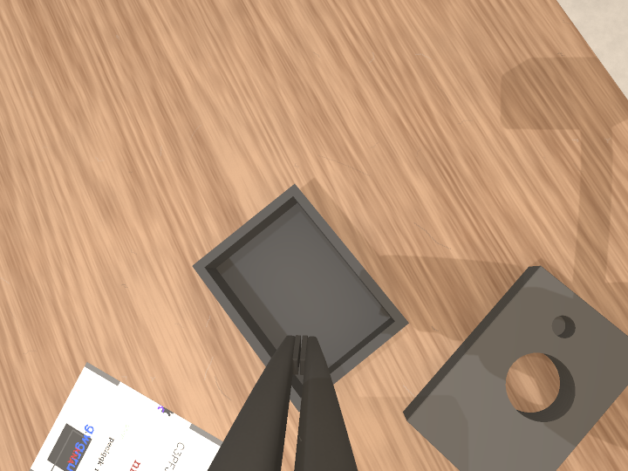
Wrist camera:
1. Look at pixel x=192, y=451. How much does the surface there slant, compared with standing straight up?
90°
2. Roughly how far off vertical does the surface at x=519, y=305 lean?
90°
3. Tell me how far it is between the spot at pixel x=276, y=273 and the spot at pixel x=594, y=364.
21 cm
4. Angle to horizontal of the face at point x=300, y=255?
0°
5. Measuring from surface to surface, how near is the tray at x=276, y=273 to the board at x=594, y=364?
4 cm
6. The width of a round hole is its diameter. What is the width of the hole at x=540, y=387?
4 cm
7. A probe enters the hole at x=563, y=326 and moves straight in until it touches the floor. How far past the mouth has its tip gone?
1 cm
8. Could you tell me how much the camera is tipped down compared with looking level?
82°
